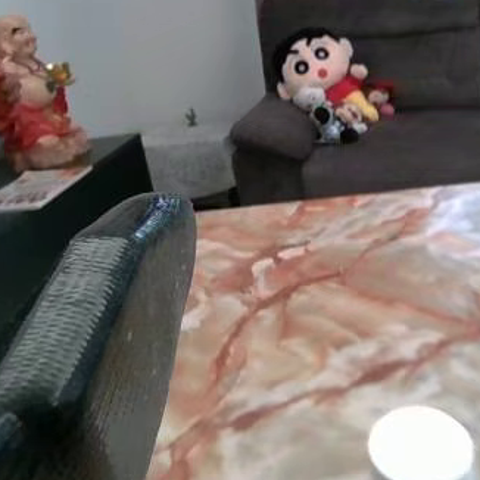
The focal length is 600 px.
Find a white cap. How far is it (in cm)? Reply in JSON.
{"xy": [420, 448], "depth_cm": 17.9}
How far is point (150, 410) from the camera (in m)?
0.078
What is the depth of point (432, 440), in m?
0.180
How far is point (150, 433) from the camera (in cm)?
7.8
